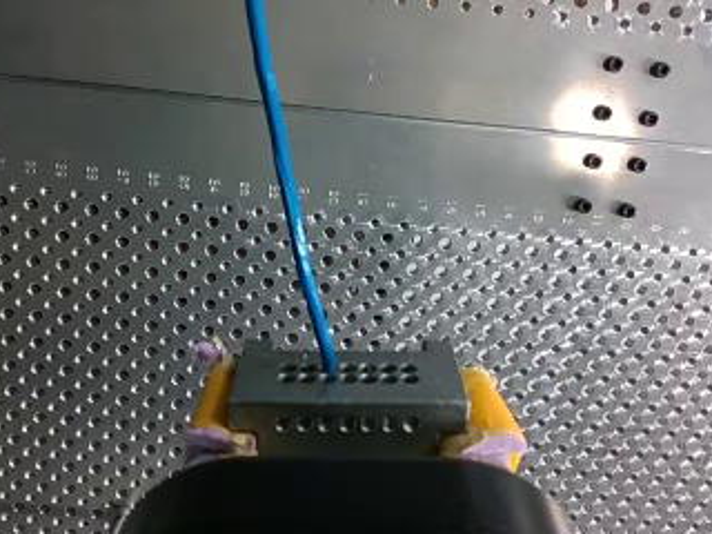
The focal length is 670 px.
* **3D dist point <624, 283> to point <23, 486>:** 46.9 centimeters.
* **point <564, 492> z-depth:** 52.1 centimeters.
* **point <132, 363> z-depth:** 48.0 centimeters.
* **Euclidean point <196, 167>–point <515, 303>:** 23.8 centimeters.
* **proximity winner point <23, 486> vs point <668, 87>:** Point <668, 87>.
